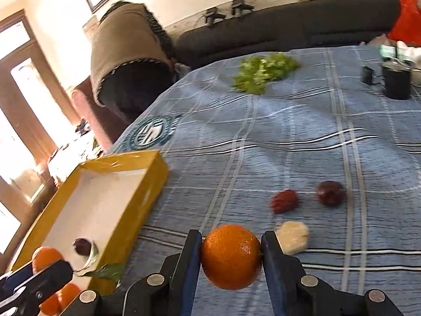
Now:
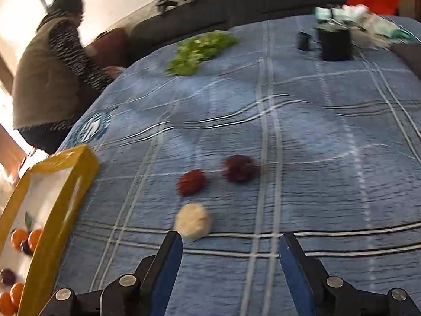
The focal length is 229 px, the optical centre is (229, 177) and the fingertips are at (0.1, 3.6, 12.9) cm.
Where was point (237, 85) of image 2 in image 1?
[314, 113]
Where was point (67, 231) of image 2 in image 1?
[136, 235]
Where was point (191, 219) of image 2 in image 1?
[293, 235]
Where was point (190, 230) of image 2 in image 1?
[293, 245]
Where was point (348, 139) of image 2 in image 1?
[418, 175]
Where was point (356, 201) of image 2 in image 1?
out of view
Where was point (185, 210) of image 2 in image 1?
[286, 227]
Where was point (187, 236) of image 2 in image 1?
[290, 250]
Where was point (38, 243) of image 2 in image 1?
[107, 244]
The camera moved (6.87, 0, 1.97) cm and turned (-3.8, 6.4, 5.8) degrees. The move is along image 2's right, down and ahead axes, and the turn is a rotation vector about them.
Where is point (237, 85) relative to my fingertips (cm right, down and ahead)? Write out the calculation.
In image 1: (314, 113)
Lens distortion: too large to triangulate
Depth ≈ 28.2 cm
Right of the camera ≈ 1.1 cm
Down from the camera ≈ -12.0 cm
Offset = (right, down, depth) - fingertips = (1.1, -12.0, 28.2) - (0.1, 3.6, 12.9) = (1.0, -15.6, 15.3) cm
If I closed now, would that point be between the fingertips? no
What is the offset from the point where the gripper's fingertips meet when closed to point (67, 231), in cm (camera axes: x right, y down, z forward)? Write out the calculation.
In image 1: (136, 235)
Lens distortion: too large to triangulate
Depth ≈ 23.4 cm
Right of the camera ≈ -20.8 cm
Down from the camera ≈ 7.0 cm
Offset = (right, down, depth) - fingertips = (-20.8, 7.0, 23.4) - (0.1, 3.6, 12.9) = (-20.9, 3.4, 10.5) cm
If I closed now, would that point be between the fingertips? no
